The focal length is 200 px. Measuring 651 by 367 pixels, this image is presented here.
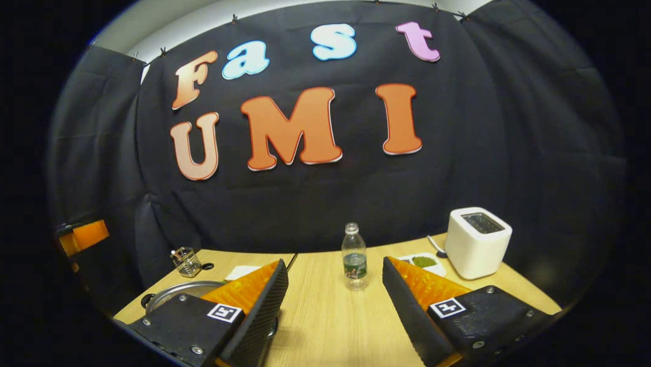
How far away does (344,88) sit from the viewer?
2.042 feet

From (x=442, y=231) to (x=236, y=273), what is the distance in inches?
31.36

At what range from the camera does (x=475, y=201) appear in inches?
26.82

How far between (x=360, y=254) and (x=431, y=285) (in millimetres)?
350

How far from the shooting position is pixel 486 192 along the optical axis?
26.38 inches

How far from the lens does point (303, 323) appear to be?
13.38 inches

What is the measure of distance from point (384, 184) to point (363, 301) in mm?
452

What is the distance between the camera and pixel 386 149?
2.167 feet

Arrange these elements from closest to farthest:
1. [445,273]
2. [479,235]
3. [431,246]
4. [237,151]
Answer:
1. [479,235]
2. [445,273]
3. [431,246]
4. [237,151]

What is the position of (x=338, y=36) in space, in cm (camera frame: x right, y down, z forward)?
(4.7, -66.8, 57.6)

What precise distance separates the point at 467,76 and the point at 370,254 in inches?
36.71

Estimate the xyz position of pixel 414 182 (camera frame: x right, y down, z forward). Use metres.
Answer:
(0.333, -0.001, 0.679)

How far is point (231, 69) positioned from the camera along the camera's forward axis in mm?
612

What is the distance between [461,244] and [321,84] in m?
0.724

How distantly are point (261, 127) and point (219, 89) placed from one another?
0.291 meters

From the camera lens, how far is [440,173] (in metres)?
0.667

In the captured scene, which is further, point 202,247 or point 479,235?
point 202,247

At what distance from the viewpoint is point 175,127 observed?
66.0 cm

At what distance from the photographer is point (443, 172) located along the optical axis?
0.665m

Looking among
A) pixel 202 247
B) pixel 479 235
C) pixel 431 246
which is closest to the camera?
pixel 479 235

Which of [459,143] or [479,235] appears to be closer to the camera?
[479,235]

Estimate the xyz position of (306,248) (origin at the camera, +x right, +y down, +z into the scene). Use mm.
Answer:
(-77, 293, 745)

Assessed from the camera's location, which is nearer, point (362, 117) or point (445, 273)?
point (445, 273)
